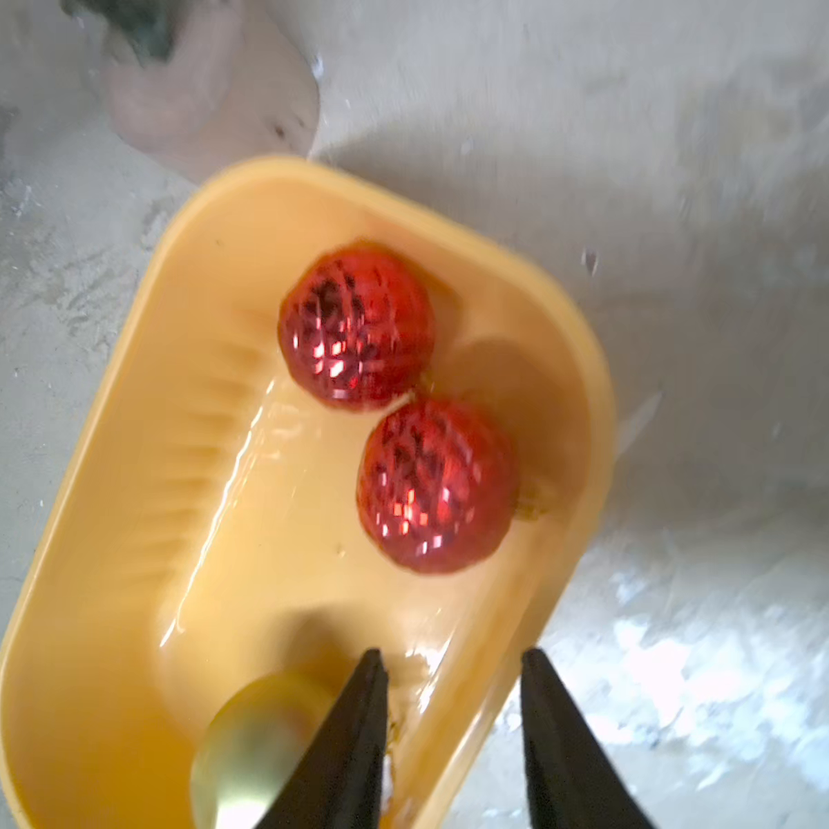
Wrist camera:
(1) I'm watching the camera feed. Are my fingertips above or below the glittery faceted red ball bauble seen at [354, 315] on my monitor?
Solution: Below.
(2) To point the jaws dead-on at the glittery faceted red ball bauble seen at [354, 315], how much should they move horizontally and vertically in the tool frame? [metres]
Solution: Left by 0.032m, up by 0.047m.
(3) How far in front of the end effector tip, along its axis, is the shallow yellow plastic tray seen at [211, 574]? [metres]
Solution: 0.104m.
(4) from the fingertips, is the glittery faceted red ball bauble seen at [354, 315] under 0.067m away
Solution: No.
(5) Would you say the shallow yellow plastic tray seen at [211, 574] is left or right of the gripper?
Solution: Left.
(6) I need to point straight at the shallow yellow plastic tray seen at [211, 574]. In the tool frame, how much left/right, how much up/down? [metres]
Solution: Left by 0.116m, down by 0.076m.
